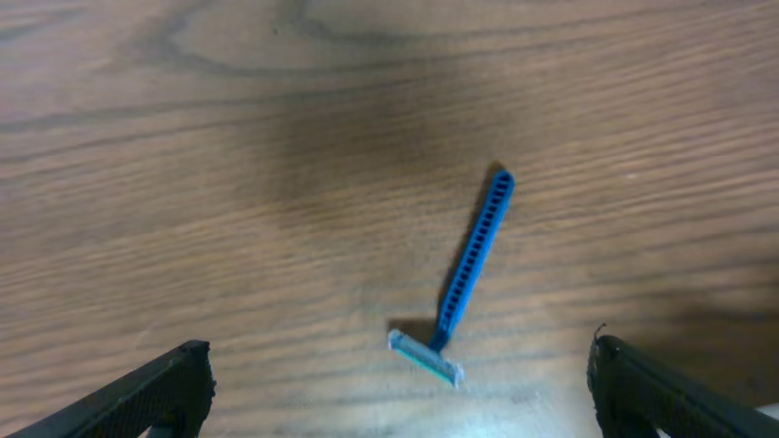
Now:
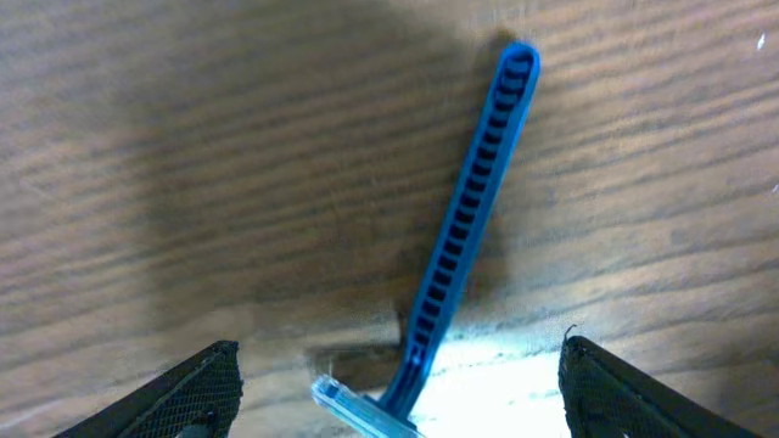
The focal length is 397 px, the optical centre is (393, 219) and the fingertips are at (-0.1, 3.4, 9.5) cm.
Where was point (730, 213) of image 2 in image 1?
[621, 264]
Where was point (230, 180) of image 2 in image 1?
[355, 227]
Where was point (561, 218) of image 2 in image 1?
[526, 260]
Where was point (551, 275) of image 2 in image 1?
[520, 290]
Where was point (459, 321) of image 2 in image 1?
[468, 310]
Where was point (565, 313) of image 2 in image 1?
[528, 312]
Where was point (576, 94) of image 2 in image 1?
[534, 196]
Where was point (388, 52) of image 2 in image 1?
[441, 170]
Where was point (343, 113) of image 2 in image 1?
[415, 198]
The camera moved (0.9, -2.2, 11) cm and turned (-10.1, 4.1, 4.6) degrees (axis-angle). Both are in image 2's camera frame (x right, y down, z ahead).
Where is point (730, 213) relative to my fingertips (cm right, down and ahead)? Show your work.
In image 1: (621, 264)
Lens distortion: small
Corrected for the turn = (621, 264) rotated by (10.1, -4.1, -4.6) degrees = (585, 177)
Parallax in x = 585 - 730 = -145 px
Pixels from centre = 585 - 393 = 192 px
Depth = (focal length * move right - pixels from centre * move ahead) / parallax = (397 * 0.9 - 192 * 11) / (-145) = (357.3 - 2112) / (-145) = -1754.7 / (-145) = 12.1 cm
Right of the camera = (x - centre x) * depth / focal length = (730 - 393) * 12.1 / 397 = 10.3 cm
Down from the camera = (y - centre y) * depth / focal length = (213 - 219) * 12.1 / 397 = -0.2 cm
Offset = (right, down, depth) - fingertips = (10.3, -0.2, 12.1) - (-0.1, 3.4, 9.5) = (10.4, -3.6, 2.6) cm
Between the fingers? no
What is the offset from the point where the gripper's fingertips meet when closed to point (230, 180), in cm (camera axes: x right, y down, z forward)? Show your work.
In image 1: (355, 227)
Lens distortion: small
Corrected for the turn = (355, 227) rotated by (10.1, -4.1, -4.6) degrees = (323, 161)
Parallax in x = 323 - 230 = 93 px
Pixels from centre = 323 - 393 = -70 px
Depth = (focal length * move right - pixels from centre * move ahead) / parallax = (397 * 0.9 - (-70) * 11) / 93 = (357.3 - (-770)) / 93 = 1127.3 / 93 = 12.1 cm
Right of the camera = (x - centre x) * depth / focal length = (230 - 393) * 12.1 / 397 = -5.0 cm
Down from the camera = (y - centre y) * depth / focal length = (180 - 219) * 12.1 / 397 = -1.2 cm
Offset = (right, down, depth) - fingertips = (-5.0, -1.2, 12.1) - (-0.1, 3.4, 9.5) = (-4.9, -4.6, 2.6) cm
Between the fingers? no
